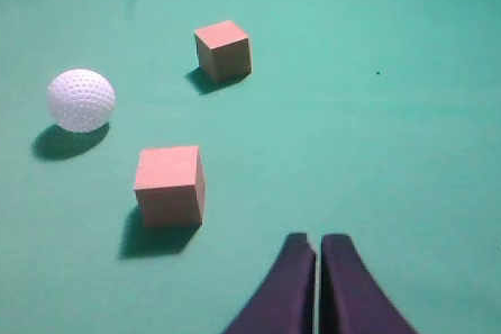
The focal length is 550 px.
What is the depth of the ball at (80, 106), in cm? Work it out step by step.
Actual size ≈ 3.9 cm
Opposite edges: (80, 69), (80, 133)
Size in pixels = 133 − 69 = 64 px
Distance from the camera = focal length × actual size / size in pixels = 550 × 3.9 / 64 = 33.5 cm
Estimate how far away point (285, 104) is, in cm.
37.8
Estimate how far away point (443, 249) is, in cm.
28.1
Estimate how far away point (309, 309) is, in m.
0.088
